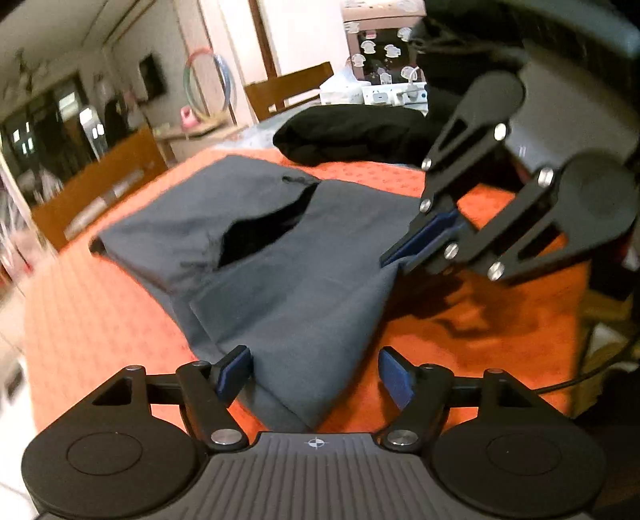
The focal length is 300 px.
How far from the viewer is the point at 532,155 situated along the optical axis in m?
0.12

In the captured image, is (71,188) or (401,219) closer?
(401,219)

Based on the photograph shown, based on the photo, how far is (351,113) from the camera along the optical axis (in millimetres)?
415

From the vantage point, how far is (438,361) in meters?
0.18

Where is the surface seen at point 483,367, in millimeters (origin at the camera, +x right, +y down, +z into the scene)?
(110, 58, 171)

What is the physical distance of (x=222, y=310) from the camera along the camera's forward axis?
0.20 meters

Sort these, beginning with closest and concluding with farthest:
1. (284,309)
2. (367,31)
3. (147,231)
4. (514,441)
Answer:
1. (514,441)
2. (284,309)
3. (147,231)
4. (367,31)

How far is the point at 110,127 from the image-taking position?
3.48 metres

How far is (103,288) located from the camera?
1.055 ft

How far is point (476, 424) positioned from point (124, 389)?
4.11 inches

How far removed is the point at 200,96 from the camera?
2.80 m

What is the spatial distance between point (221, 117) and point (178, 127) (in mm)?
680

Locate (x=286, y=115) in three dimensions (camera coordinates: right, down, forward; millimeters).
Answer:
(-80, -444, 729)

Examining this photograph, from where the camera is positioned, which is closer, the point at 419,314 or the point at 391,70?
the point at 419,314

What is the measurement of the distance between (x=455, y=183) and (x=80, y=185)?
0.81 meters

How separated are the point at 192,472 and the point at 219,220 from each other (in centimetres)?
30.6

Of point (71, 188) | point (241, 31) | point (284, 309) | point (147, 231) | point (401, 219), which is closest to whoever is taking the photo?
point (284, 309)

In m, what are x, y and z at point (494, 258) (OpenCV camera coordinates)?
(0.089, -0.010, 0.131)

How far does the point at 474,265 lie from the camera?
0.14 metres

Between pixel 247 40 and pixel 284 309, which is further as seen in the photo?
pixel 247 40

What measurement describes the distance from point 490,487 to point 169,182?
2.067ft

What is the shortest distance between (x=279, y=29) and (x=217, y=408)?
1.54m

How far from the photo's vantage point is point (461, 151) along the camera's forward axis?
0.16 meters
